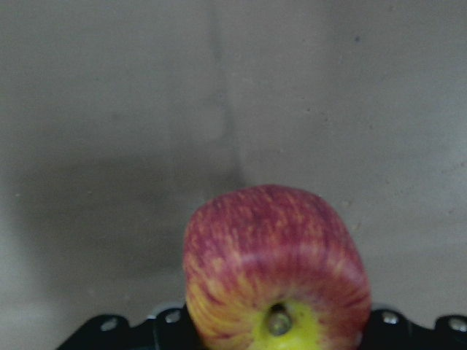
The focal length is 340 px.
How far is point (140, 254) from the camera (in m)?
0.168
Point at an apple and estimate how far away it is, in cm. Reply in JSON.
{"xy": [276, 281], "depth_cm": 9.9}
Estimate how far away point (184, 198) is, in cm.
16.2
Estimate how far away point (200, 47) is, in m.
0.142
